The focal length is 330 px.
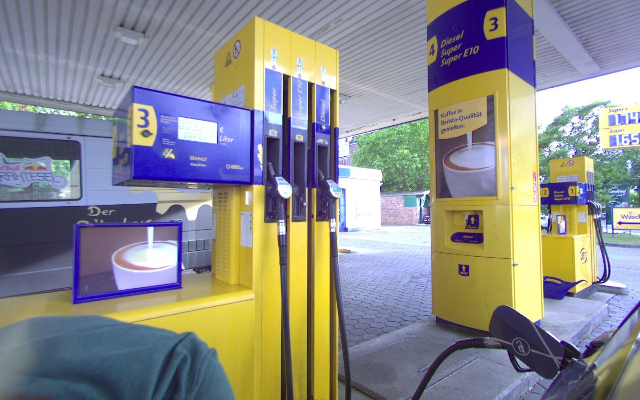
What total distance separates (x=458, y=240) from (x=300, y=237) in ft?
35.1

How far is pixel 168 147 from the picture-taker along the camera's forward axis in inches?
47.0

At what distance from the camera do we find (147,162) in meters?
1.31

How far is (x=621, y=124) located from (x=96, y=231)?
863 inches

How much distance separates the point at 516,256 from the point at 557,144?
16.9m

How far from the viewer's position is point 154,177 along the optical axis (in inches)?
50.5

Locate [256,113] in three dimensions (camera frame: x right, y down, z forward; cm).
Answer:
(-26, -34, 143)

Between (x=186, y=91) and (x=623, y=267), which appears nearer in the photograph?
(x=186, y=91)

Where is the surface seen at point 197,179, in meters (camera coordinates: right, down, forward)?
(-0.52, -0.07, 1.46)

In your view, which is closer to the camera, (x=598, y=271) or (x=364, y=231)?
(x=598, y=271)

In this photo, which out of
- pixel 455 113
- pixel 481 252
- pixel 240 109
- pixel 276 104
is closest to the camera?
pixel 240 109

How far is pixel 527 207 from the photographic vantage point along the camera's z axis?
3455 mm

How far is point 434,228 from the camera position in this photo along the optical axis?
3.82 m

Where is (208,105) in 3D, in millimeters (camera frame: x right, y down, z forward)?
(-423, -346, 1310)

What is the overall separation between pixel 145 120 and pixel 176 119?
25cm

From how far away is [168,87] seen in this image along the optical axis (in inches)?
48.3

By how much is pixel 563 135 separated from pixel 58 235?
94.1 feet

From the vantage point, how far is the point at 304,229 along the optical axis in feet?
34.1

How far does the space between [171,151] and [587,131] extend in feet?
105

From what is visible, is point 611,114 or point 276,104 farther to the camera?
point 611,114

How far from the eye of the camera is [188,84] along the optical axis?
113 cm

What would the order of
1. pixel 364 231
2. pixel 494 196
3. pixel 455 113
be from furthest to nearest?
pixel 364 231 → pixel 455 113 → pixel 494 196

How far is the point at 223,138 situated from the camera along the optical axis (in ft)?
4.39
